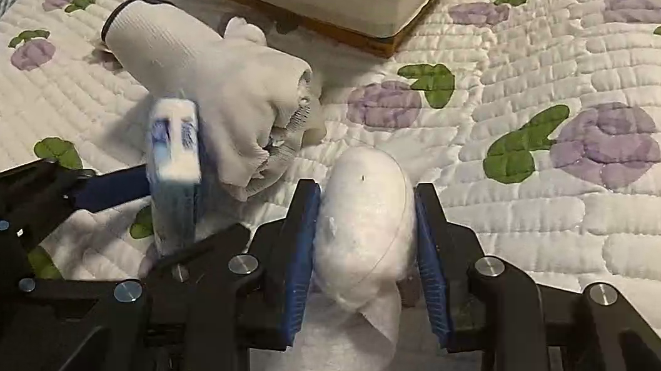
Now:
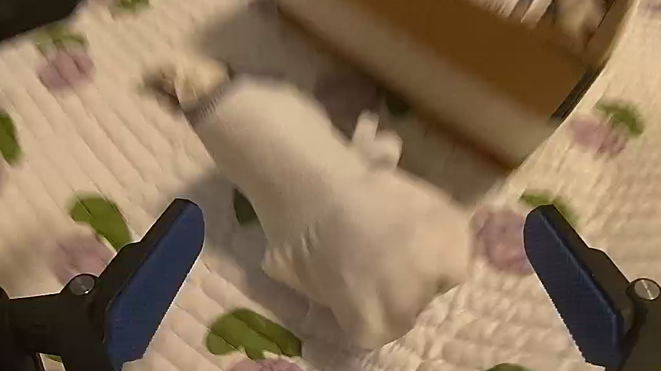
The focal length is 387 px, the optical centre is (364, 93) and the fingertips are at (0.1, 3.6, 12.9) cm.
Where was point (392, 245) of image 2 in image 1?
[229, 77]
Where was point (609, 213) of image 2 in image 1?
[488, 65]
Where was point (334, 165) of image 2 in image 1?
[195, 39]
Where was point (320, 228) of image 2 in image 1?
[183, 81]
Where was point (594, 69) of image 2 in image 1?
out of view
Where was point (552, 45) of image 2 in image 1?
out of view
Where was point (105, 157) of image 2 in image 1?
[64, 111]
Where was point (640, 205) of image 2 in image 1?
[519, 51]
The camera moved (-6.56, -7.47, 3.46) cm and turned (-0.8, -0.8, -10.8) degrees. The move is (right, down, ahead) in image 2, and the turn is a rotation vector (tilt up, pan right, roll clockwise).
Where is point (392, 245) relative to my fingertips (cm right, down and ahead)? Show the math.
Same point in image 1: (229, 77)
Lens distortion: small
Corrected for the turn = (229, 77) rotated by (0.8, 0.8, 10.8) degrees = (241, 47)
Shift in y = 47 − 245 = -198 px
Pixels from centre = 47 − 93 = -46 px
Depth = (focal length × move down − pixels from centre × move ahead) / shift = (387 × (-7.47) − (-46) × 3.46) / (-198) = (-2890.89 − (-159.16)) / (-198) = -2731.73 / (-198) = 13.8 cm
Right of the camera ≈ 1.1 cm
Down from the camera ≈ 5.8 cm
Offset = (right, down, depth) − fingertips = (1.1, 5.8, 13.8) − (0.1, 3.6, 12.9) = (1.0, 2.2, 0.9) cm
Between the fingers? no
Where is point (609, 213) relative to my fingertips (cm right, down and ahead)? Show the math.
Same point in image 1: (488, 65)
Lens distortion: too large to triangulate
Estimated depth ≈ 18.7 cm
Right of the camera ≈ 14.5 cm
Down from the camera ≈ 7.1 cm
Offset = (right, down, depth) − fingertips = (14.5, 7.1, 18.7) − (0.1, 3.6, 12.9) = (14.4, 3.5, 5.8) cm
Between the fingers? no
